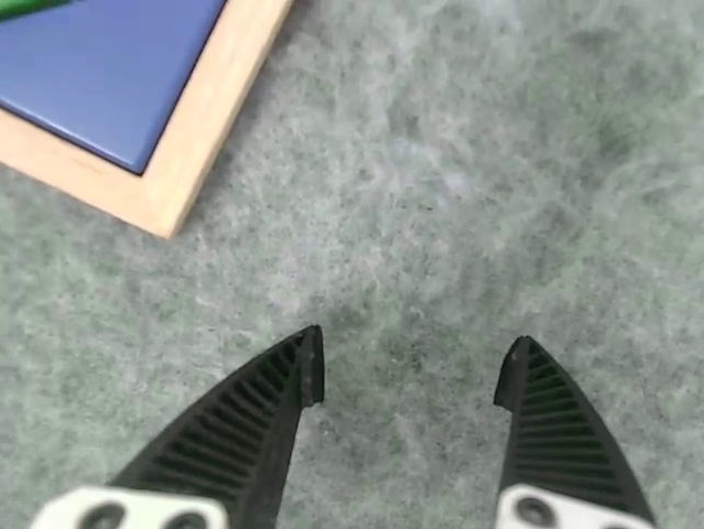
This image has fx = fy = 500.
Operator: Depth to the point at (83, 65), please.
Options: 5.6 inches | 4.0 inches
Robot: 4.0 inches
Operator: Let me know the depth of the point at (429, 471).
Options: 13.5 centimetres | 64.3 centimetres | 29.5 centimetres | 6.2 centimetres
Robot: 13.5 centimetres
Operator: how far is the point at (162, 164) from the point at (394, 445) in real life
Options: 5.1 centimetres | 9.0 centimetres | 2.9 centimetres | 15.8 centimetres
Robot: 9.0 centimetres
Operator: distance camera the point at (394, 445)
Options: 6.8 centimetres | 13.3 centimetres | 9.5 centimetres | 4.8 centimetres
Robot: 13.3 centimetres
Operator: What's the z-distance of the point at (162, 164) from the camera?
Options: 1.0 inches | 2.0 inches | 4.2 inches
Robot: 4.2 inches
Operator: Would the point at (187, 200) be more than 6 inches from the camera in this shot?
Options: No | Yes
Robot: No
